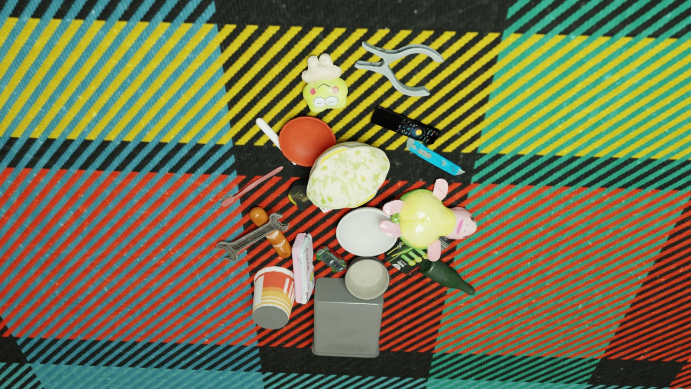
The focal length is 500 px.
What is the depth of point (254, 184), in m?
1.151
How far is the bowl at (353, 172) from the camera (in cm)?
107.2
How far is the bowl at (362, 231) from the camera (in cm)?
120.6
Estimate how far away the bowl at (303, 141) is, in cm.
106.4
